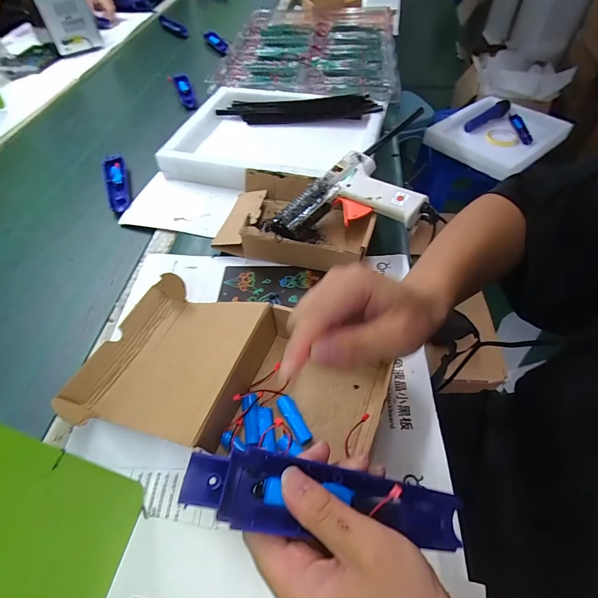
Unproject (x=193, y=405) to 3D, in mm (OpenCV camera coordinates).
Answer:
(-98, 100, 338)

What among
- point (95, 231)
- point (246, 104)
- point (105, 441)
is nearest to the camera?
point (105, 441)

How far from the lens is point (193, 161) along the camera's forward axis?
0.57 m

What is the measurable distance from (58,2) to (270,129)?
0.65 m

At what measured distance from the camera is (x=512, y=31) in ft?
4.95

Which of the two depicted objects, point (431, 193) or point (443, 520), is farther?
point (431, 193)

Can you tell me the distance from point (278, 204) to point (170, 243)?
176mm

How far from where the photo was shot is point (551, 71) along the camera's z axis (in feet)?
4.61

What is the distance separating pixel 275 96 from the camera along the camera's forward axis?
70.1 centimetres

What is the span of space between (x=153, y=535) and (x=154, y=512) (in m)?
0.02

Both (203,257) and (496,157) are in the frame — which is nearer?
(203,257)

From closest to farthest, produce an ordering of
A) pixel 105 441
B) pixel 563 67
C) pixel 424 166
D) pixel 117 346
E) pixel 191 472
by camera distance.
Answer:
pixel 191 472 → pixel 105 441 → pixel 117 346 → pixel 424 166 → pixel 563 67

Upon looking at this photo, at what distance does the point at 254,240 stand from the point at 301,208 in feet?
0.28

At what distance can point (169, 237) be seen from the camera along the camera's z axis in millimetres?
539

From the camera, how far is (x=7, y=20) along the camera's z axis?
3.633ft

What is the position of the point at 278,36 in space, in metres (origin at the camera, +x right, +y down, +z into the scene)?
(-0.053, -0.689, 0.927)

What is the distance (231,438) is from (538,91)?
1.82m

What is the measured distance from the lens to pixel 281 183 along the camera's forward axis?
553mm

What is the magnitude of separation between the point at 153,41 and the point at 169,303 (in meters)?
0.97

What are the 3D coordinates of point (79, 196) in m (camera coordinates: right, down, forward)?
(-0.365, -0.172, 0.608)

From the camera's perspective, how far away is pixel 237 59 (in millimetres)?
852

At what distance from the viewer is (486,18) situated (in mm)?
2008

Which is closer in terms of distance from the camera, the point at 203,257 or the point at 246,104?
the point at 203,257
